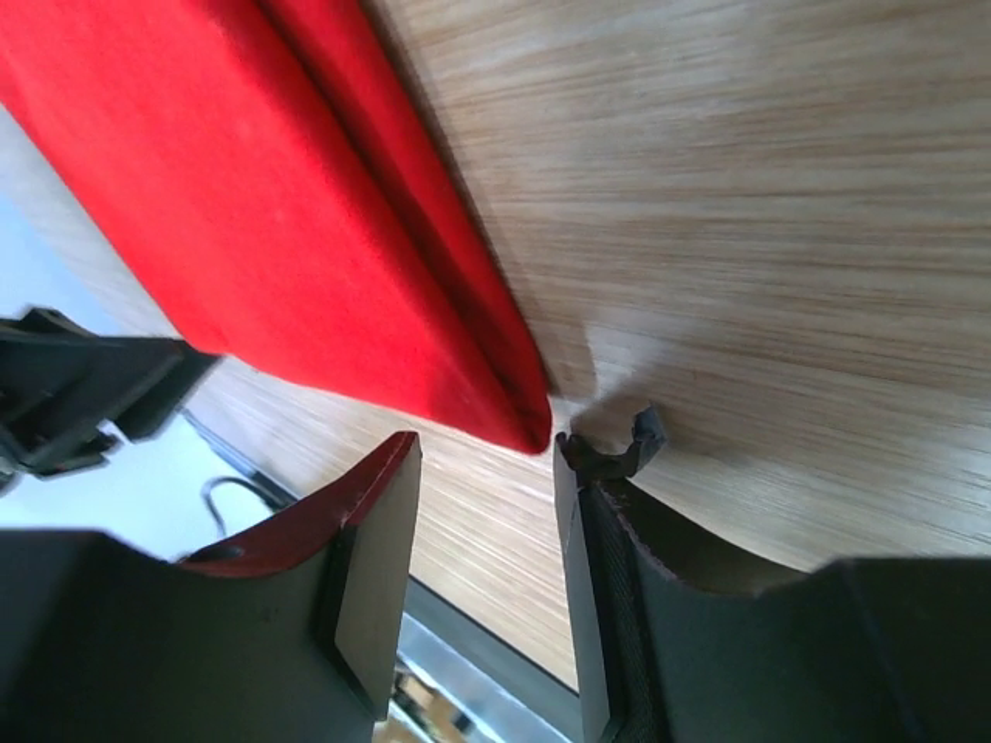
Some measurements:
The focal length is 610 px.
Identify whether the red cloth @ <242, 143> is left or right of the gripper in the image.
left
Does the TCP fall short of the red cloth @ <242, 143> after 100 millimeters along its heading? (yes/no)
no
